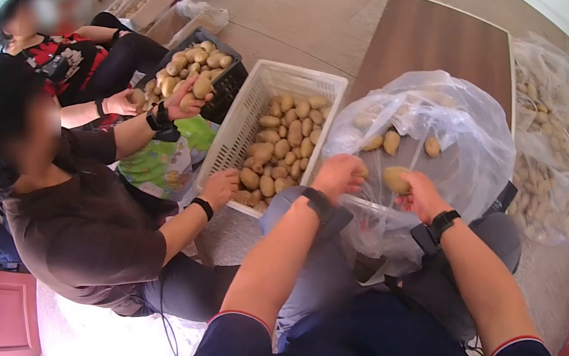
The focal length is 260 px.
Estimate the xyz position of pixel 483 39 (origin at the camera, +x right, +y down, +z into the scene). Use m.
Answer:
(0.749, -0.564, 0.706)

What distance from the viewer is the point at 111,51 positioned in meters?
0.88

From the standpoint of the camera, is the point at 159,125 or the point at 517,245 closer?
the point at 517,245

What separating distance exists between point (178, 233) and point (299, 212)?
0.29 metres

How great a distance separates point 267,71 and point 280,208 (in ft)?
1.83

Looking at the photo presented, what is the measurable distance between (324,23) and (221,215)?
3.429ft

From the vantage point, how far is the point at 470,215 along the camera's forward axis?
519 mm

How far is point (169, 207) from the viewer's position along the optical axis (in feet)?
2.69

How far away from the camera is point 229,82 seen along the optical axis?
87.9 cm

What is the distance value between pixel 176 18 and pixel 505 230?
6.113 ft

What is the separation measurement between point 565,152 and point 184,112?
1.44 metres

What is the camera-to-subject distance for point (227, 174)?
0.72 m

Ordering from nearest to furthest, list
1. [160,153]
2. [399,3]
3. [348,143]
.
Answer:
[348,143], [160,153], [399,3]

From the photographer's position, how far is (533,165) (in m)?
0.70

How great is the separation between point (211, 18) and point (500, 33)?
1.35m

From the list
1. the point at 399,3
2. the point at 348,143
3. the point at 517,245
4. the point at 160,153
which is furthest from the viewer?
the point at 399,3

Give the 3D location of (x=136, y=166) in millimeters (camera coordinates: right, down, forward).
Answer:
(-431, -34, 673)

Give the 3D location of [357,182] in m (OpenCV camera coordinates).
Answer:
(0.160, 0.010, 0.564)

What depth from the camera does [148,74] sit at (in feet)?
2.99

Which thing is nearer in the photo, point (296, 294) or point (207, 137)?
point (296, 294)

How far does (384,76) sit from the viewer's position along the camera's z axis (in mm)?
753

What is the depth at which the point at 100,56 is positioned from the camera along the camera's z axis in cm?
85.5

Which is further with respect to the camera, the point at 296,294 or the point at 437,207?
the point at 296,294
